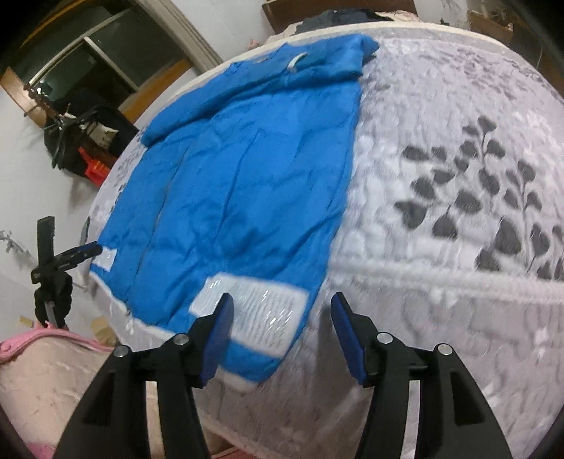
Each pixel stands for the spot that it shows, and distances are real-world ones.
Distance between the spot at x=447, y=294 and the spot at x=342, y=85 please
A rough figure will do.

238mm

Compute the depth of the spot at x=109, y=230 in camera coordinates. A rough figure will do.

317mm

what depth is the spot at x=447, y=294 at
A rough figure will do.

99mm

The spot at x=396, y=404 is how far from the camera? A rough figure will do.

42mm

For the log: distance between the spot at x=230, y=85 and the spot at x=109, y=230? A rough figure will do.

338mm

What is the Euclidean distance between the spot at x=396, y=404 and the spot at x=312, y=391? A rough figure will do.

86mm

